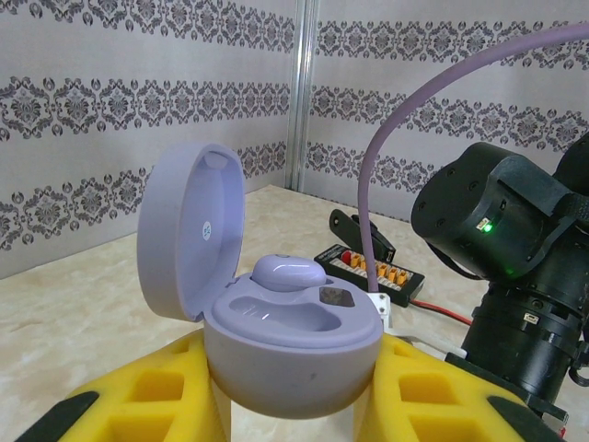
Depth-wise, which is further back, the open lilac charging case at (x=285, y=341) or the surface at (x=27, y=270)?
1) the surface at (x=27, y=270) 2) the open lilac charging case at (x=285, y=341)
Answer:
1
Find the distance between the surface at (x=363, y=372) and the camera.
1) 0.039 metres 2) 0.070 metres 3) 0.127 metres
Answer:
2
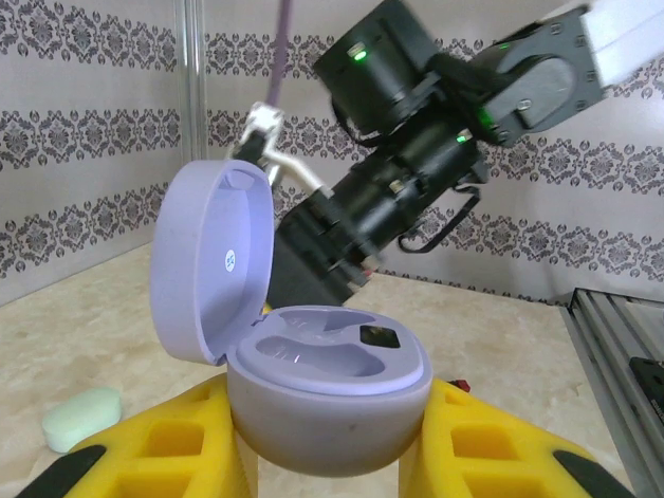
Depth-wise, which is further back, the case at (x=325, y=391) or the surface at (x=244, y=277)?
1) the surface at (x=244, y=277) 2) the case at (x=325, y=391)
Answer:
1
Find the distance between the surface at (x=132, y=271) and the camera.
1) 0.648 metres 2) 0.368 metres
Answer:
1
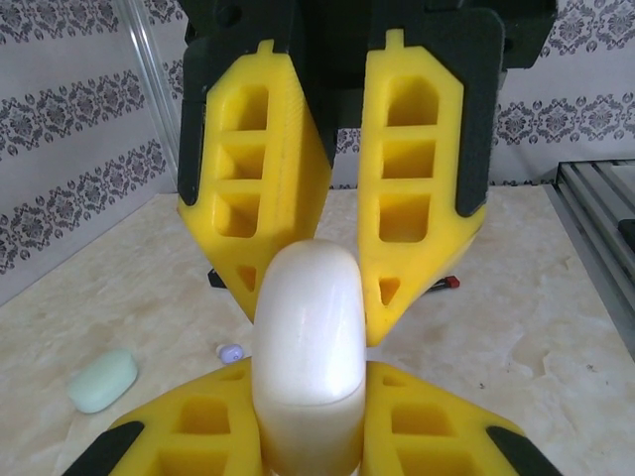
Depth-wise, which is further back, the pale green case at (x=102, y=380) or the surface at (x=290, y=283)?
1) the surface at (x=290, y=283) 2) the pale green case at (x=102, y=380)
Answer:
2
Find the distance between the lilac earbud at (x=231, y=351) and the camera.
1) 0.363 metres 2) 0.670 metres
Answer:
1
